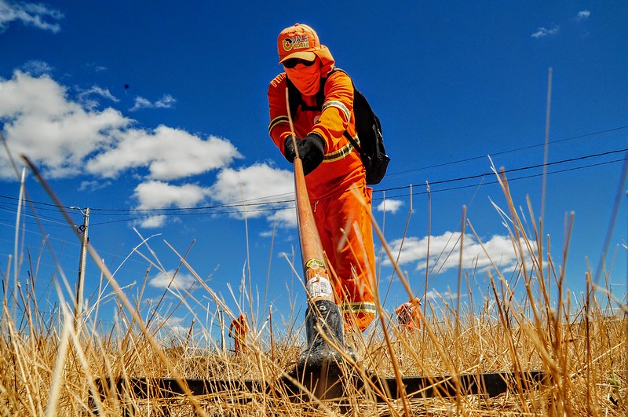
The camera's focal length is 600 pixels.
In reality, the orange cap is 0.2 metres wide.
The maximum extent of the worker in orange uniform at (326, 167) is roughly 1.7 metres.
